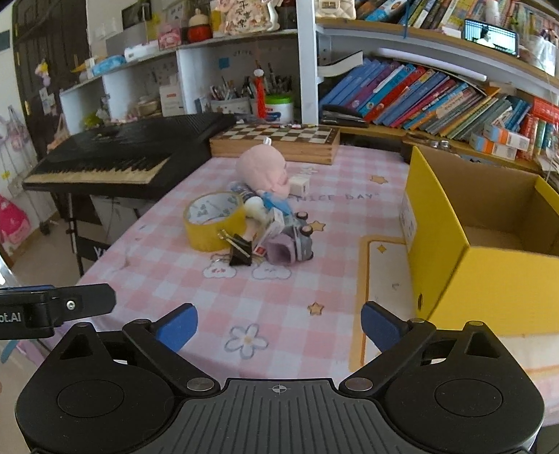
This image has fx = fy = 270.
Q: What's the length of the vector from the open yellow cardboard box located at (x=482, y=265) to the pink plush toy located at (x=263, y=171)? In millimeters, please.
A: ~322 mm
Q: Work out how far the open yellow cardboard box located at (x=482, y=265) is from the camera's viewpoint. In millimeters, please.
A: ~162 mm
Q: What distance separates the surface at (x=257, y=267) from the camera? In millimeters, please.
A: ~324 mm
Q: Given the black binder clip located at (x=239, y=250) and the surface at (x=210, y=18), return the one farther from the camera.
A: the surface at (x=210, y=18)
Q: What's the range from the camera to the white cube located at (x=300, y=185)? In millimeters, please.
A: ~442 mm
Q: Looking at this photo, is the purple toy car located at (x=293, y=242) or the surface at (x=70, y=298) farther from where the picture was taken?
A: the purple toy car located at (x=293, y=242)
